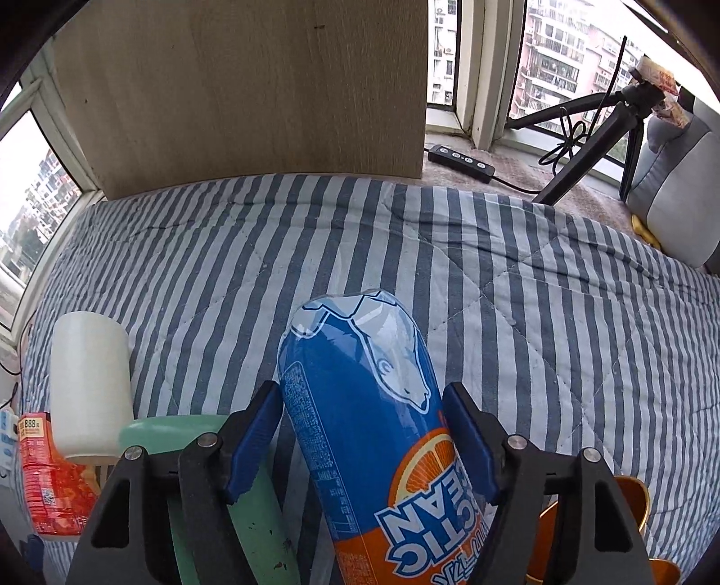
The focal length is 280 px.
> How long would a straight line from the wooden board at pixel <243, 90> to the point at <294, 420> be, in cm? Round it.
The wooden board at pixel <243, 90> and the point at <294, 420> are 27 cm apart.
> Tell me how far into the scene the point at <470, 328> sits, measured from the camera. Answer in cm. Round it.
The distance from the camera to the point at <470, 328> is 15 cm.
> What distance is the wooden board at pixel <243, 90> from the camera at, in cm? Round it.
Seen from the camera, the wooden board at pixel <243, 90> lies at a depth of 18 cm.
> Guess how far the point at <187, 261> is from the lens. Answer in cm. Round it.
Along the camera's viewing axis, the point at <187, 261> is 20 cm out.
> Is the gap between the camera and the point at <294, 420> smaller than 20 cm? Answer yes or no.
yes
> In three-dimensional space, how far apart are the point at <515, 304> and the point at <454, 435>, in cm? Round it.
The straight-line distance between the point at <515, 304> and the point at <454, 435> is 10 cm.
